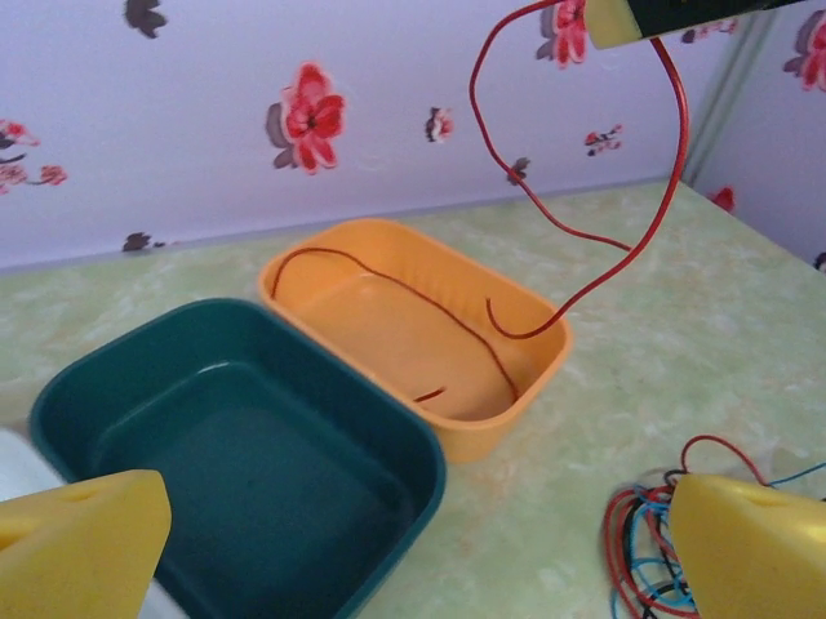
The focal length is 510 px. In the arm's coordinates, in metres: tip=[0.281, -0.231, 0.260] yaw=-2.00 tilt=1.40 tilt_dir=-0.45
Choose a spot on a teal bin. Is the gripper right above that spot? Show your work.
Teal bin: pixel (305, 477)
Going straight down, the gripper lands: below the image
Gap right in the image ≈ -0.057 m
Gap up in the image ≈ 0.142 m
Image right, in the arm's axes = (cos(yaw), sin(yaw)) = (cos(-2.00), sin(-2.00)) = (-0.416, -0.909)
Image up, in the arm's axes = (-sin(yaw), cos(yaw)) = (0.909, -0.416)
Move = gap right * image right + gap up * image up = -0.057 * (-0.416, -0.909) + 0.142 * (0.909, -0.416) = (0.153, -0.007) m
Goal = tip + move = (0.281, -0.231) + (0.153, -0.007) = (0.434, -0.238) m
Length of the move = sqrt(0.153^2 + (-0.007)^2) = 0.153 m
Lined up (within 0.02 m)? 0.153 >= 0.02, so no
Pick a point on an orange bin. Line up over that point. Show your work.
Orange bin: pixel (377, 290)
Going straight down, the gripper lands: below the image
Gap right in the image ≈ -0.022 m
Gap up in the image ≈ 0.349 m
Image right, in the arm's axes = (cos(yaw), sin(yaw)) = (cos(-2.00), sin(-2.00)) = (-0.416, -0.909)
Image up, in the arm's axes = (-sin(yaw), cos(yaw)) = (0.909, -0.416)
Move = gap right * image right + gap up * image up = -0.022 * (-0.416, -0.909) + 0.349 * (0.909, -0.416) = (0.326, -0.125) m
Goal = tip + move = (0.281, -0.231) + (0.326, -0.125) = (0.607, -0.356) m
Length of the move = sqrt(0.326^2 + (-0.125)^2) = 0.349 m
Lined up before moving (within 0.02 m)? 0.349 >= 0.02, so no
